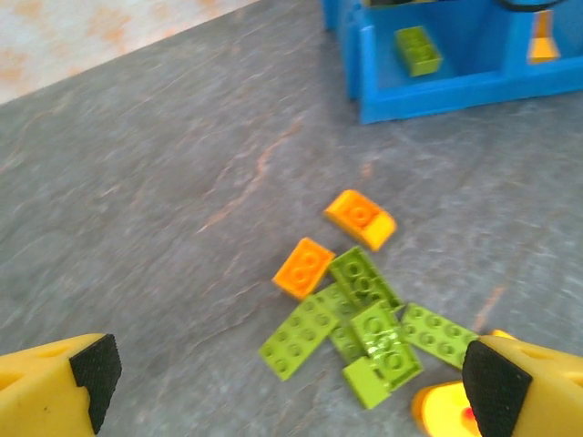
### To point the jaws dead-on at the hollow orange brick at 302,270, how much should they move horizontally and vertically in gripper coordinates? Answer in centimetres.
1.0 centimetres to the right, 10.4 centimetres down.

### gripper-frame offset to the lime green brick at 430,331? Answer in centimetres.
11.4 centimetres to the right, 13.8 centimetres down, 15.6 centimetres forward.

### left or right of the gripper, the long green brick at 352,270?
Right.

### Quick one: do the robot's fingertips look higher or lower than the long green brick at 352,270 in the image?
Lower.

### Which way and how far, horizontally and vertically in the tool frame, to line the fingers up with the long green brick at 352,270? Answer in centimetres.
5.3 centimetres to the right, 10.5 centimetres down.

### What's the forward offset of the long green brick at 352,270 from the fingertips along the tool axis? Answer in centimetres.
About 19.5 centimetres.

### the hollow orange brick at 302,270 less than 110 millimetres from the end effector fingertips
Nope.

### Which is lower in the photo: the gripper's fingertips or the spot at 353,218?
The gripper's fingertips.

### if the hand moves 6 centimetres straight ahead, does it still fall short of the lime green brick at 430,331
Yep.

